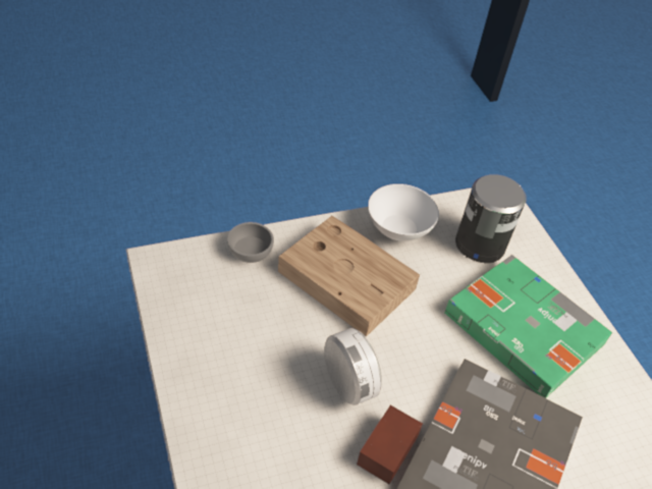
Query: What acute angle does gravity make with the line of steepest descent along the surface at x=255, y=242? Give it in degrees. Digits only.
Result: 88
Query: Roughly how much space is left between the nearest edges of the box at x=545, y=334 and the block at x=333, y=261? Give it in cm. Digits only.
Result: 5
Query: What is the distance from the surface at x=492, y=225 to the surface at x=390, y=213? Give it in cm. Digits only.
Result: 16
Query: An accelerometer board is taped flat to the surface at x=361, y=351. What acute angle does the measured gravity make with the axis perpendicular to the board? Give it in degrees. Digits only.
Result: 12
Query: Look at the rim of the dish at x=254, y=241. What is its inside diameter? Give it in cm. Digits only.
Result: 6
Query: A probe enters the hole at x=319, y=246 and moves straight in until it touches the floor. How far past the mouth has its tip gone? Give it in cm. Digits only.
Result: 1
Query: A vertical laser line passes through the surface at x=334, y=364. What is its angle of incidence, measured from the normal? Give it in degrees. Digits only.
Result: 90
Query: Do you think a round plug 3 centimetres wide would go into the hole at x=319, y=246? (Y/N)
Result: N.
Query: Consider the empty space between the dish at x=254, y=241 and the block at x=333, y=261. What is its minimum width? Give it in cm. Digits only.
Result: 2
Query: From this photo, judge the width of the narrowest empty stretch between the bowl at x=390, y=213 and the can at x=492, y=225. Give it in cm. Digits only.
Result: 3
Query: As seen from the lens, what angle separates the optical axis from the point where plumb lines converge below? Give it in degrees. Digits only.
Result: 43
